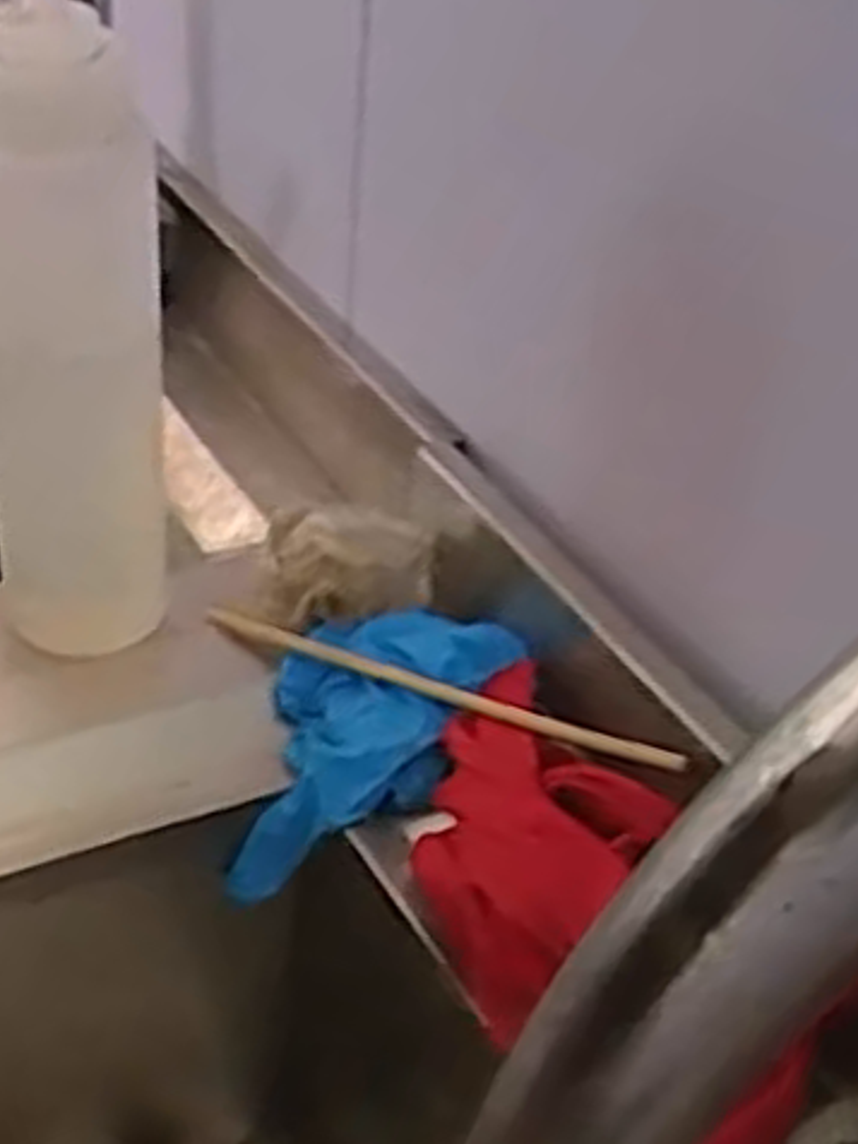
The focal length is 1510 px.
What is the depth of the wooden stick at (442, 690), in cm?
56.9
